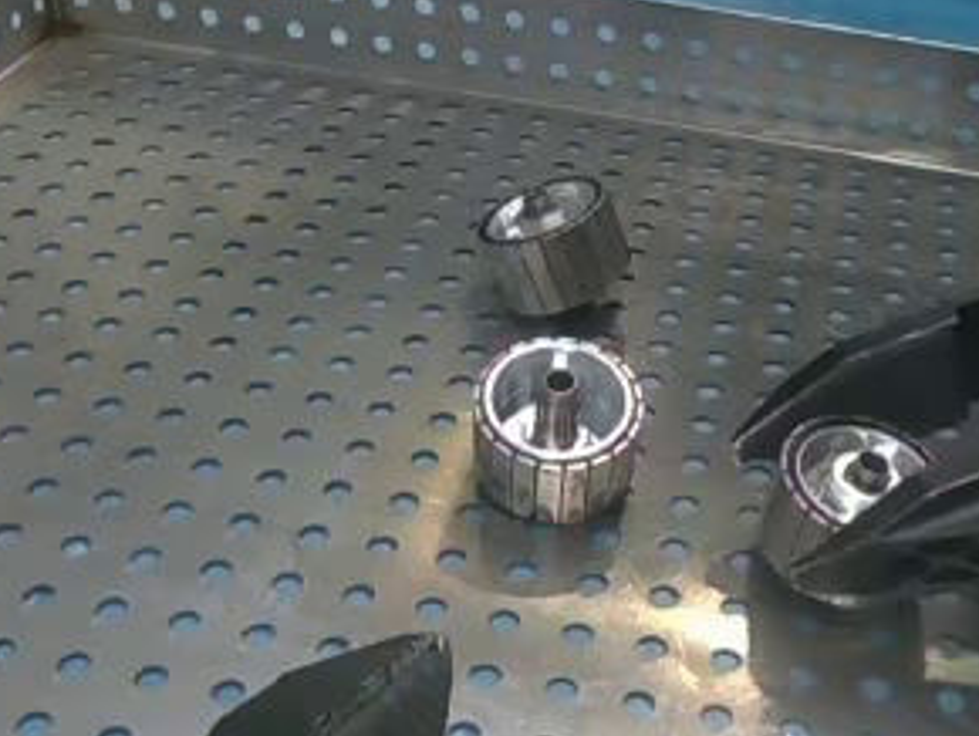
required jaw opening for the shiny ribbed metal roller located at column 558, row 406: 3.3 centimetres.
